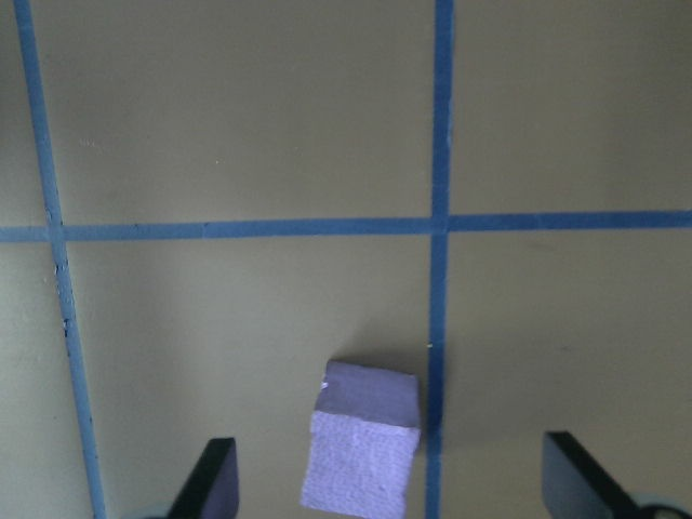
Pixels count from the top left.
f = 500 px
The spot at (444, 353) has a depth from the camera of 326 mm.
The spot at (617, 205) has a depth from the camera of 296 mm.
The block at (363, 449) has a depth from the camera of 276 mm.
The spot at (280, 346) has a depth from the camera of 335 mm.
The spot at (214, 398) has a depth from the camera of 349 mm.
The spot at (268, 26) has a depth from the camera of 292 mm.
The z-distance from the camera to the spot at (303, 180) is 310 mm.
